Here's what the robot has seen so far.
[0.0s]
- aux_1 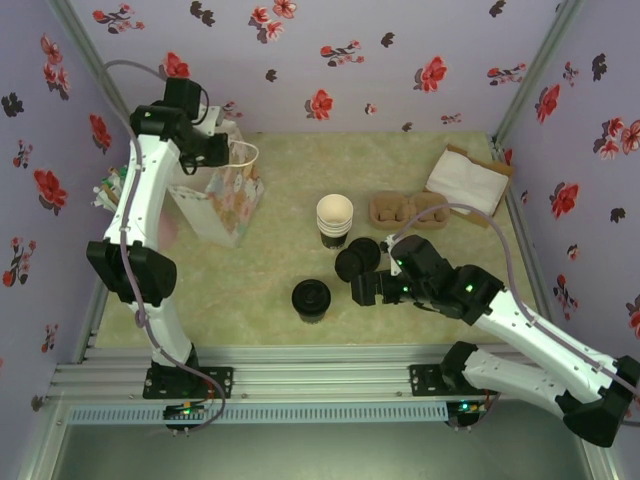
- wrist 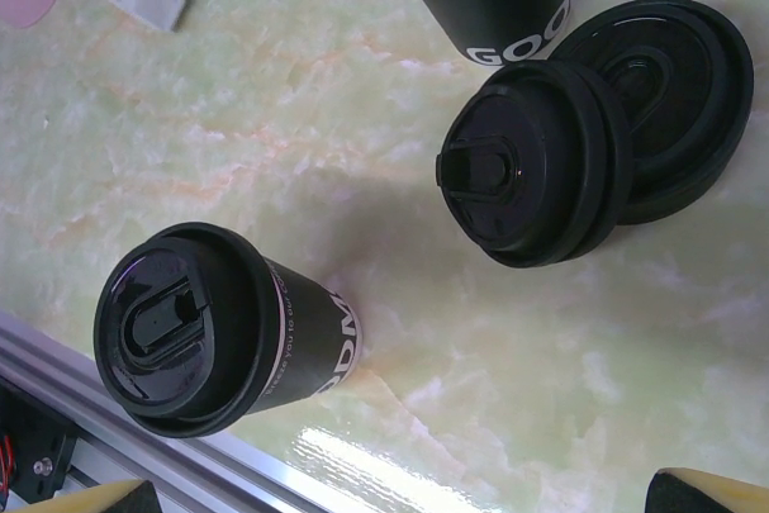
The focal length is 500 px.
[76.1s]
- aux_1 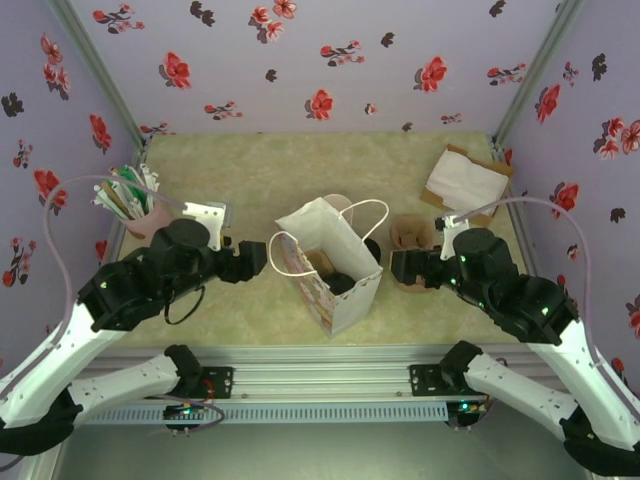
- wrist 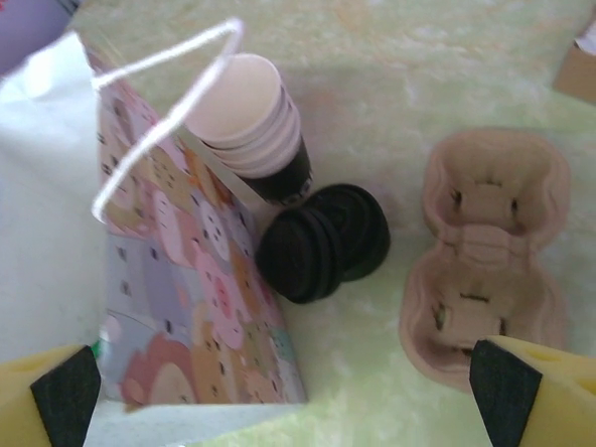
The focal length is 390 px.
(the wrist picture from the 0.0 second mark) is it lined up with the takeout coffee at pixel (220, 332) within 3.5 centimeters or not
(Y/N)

N

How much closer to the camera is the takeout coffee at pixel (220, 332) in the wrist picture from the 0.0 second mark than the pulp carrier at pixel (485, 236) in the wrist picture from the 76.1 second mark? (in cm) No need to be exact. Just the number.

13

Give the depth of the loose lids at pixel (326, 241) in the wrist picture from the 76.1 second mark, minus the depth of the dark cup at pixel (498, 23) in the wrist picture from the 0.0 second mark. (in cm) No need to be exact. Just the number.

12

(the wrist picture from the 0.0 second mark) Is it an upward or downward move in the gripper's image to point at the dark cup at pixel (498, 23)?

up

